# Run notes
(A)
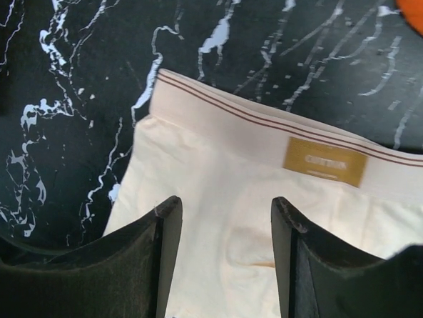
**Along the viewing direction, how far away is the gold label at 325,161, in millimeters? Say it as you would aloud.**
two hundred thirteen millimetres

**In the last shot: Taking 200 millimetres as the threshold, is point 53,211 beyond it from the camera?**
yes

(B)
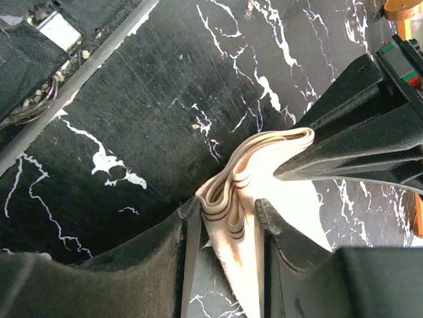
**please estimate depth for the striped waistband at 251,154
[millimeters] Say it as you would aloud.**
one hundred sixty millimetres

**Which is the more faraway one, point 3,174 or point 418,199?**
point 418,199

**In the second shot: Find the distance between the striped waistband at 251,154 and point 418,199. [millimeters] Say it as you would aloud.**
five hundred seven millimetres

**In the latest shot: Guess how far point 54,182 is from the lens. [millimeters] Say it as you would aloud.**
one hundred eight millimetres

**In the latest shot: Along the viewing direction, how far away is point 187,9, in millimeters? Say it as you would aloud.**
one hundred forty-one millimetres

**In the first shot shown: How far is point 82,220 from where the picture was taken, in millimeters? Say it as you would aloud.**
three hundred fifteen millimetres

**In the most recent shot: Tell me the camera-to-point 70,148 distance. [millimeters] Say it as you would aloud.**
one hundred eleven millimetres

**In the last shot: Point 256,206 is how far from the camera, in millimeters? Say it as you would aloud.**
one hundred thirty millimetres

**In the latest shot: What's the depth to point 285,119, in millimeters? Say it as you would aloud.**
two hundred eight millimetres

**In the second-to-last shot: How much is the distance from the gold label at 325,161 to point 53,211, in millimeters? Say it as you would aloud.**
two hundred seventy millimetres

